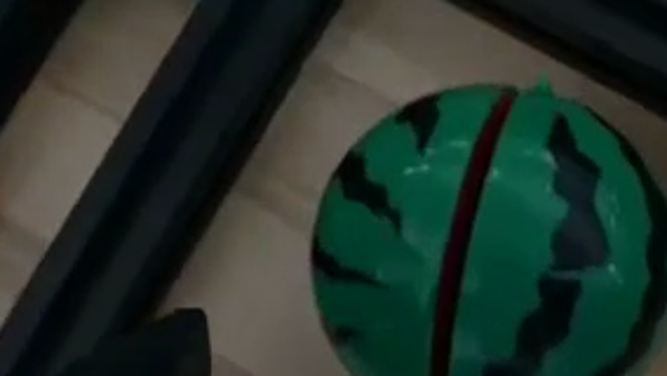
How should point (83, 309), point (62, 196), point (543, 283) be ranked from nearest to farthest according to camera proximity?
point (543, 283) → point (83, 309) → point (62, 196)

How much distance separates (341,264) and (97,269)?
0.214ft

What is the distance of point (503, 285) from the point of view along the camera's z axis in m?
0.107

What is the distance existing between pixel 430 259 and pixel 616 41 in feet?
0.240

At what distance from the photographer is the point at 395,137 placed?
122mm

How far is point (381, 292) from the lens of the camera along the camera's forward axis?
0.115 metres

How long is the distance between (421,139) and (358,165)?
1.2 cm

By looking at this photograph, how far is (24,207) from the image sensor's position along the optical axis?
0.187 meters

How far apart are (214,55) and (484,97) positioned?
66 mm

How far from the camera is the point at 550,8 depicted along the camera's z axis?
156 mm

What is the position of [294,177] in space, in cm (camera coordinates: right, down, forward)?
(-0.8, -0.2, 17.8)

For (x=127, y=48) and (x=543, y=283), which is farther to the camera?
(x=127, y=48)

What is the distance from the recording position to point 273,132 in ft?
0.592

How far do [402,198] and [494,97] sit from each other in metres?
0.023

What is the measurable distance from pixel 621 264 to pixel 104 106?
0.129m

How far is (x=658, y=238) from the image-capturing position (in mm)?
112

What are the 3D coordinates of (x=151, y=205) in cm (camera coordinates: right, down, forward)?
(-3.7, 0.4, 16.3)

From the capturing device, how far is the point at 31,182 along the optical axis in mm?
188

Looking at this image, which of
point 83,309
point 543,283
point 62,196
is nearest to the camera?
point 543,283

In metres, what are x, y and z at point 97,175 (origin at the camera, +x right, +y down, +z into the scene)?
(-0.048, -0.002, 0.163)

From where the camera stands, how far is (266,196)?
0.586 ft

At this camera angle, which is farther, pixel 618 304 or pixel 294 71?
pixel 294 71

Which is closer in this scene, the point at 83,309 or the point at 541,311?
the point at 541,311
